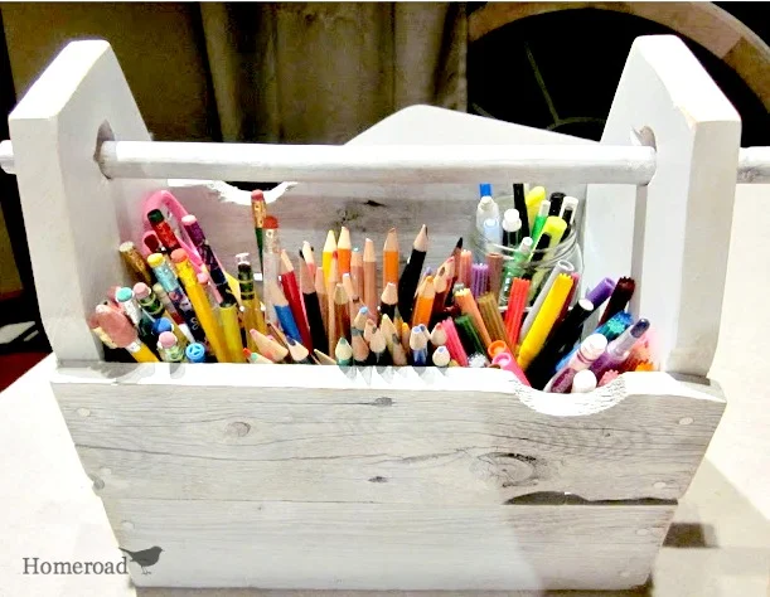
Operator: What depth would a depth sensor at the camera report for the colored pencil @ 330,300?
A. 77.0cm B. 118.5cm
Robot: A.
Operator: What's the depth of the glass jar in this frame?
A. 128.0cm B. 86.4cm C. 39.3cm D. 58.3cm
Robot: B.
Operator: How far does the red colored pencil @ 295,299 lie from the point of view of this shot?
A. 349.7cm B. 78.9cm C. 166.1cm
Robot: B.
